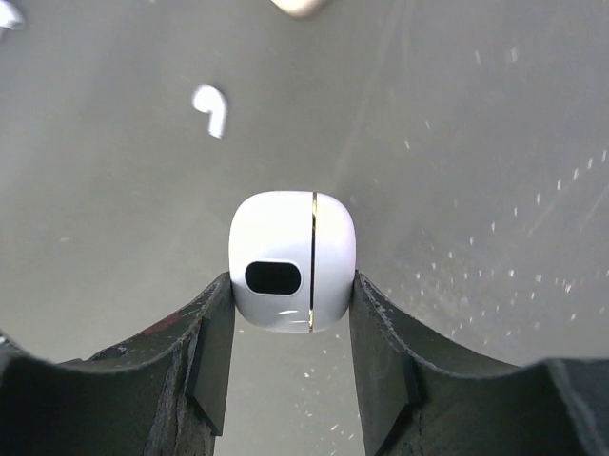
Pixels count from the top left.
> How far does the camera sit from pixel (54, 215)?
28.3 centimetres
> does pixel (602, 118) exceed 40 centimetres in distance from the camera
True or false?
false
> From where the camera stands, is pixel (469, 43) or pixel (284, 273) closer?
pixel (284, 273)
> Report the depth value at pixel (72, 202).
27.9 centimetres
> Pixel (18, 22) — depth?
27.0 centimetres
> Along the viewing direction, how far away is pixel (100, 112)?
26.8 centimetres
> Between pixel (18, 22) and pixel (54, 215), what's the distance?
14.2 centimetres
